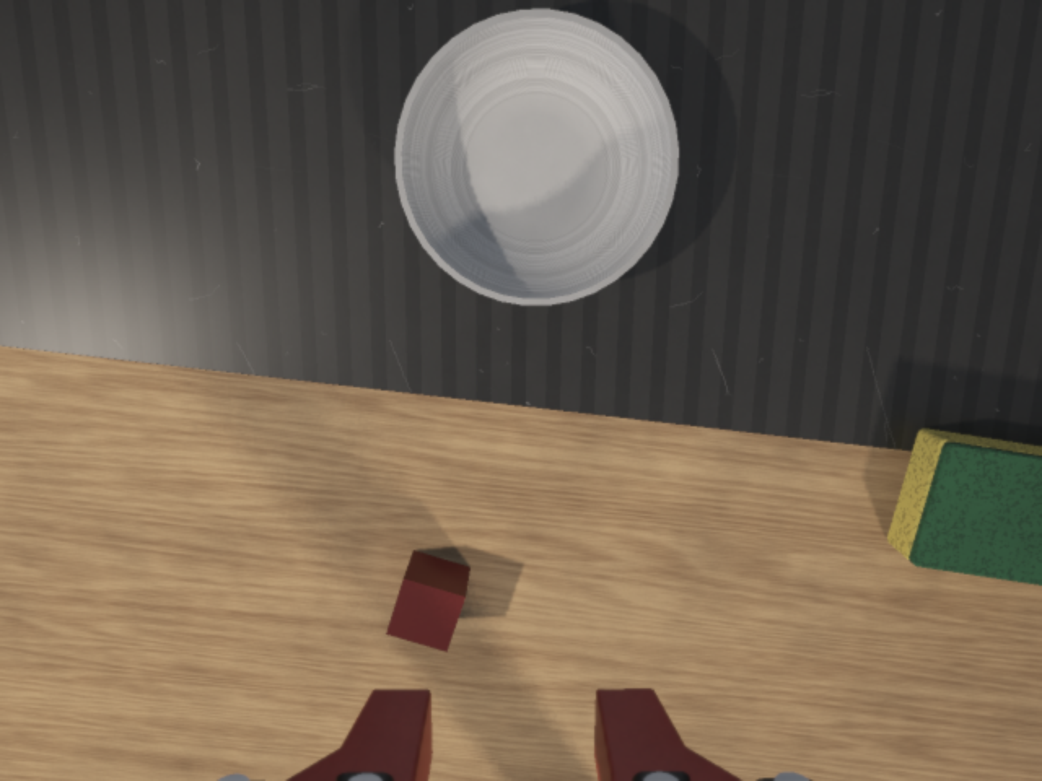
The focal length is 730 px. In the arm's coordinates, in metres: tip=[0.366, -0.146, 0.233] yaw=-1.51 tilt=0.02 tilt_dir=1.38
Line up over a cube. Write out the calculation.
Cube: pixel (429, 601)
Spot straight below the gripper: (524, 366)
Gap right in the picture ~ -0.047 m
Gap up in the picture ~ -0.113 m
Picture right, in the arm's axes = (cos(yaw), sin(yaw)) = (cos(-1.51), sin(-1.51)) = (0.061, -0.998)
Picture up, in the arm's axes = (-sin(yaw), cos(yaw)) = (0.998, 0.061)
Move = gap right * picture right + gap up * picture up = -0.047 * (0.061, -0.998) + (-0.113) * (0.998, 0.061) = (-0.116, 0.040) m
Goal = tip + move = (0.366, -0.146) + (-0.116, 0.040) = (0.250, -0.106) m
Length of the move = sqrt((-0.116)**2 + 0.040**2) = 0.123 m
Lined up before moving (within 0.02 m)? 0.123 >= 0.02, so no
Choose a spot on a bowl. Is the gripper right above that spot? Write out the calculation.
Bowl: pixel (536, 157)
Spot straight below the gripper: (524, 366)
Gap right in the picture ~ 0.005 m
Gap up in the picture ~ 0.102 m
Picture right, in the arm's axes = (cos(yaw), sin(yaw)) = (cos(-1.51), sin(-1.51)) = (0.061, -0.998)
Picture up, in the arm's axes = (-sin(yaw), cos(yaw)) = (0.998, 0.061)
Move = gap right * picture right + gap up * picture up = 0.005 * (0.061, -0.998) + 0.102 * (0.998, 0.061) = (0.102, 0.001) m
Goal = tip + move = (0.366, -0.146) + (0.102, 0.001) = (0.468, -0.145) m
Length of the move = sqrt(0.102**2 + 0.001**2) = 0.102 m
Lined up (within 0.02 m)? 0.102 >= 0.02, so no
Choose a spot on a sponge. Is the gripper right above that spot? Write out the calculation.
Sponge: pixel (972, 506)
Spot straight below the gripper: (524, 366)
Gap right in the picture ~ 0.218 m
Gap up in the picture ~ -0.062 m
Picture right, in the arm's axes = (cos(yaw), sin(yaw)) = (cos(-1.51), sin(-1.51)) = (0.061, -0.998)
Picture up, in the arm's axes = (-sin(yaw), cos(yaw)) = (0.998, 0.061)
Move = gap right * picture right + gap up * picture up = 0.218 * (0.061, -0.998) + (-0.062) * (0.998, 0.061) = (-0.049, -0.221) m
Goal = tip + move = (0.366, -0.146) + (-0.049, -0.221) = (0.317, -0.367) m
Length of the move = sqrt((-0.049)**2 + (-0.221)**2) = 0.226 m
Lined up (within 0.02 m)? 0.226 >= 0.02, so no
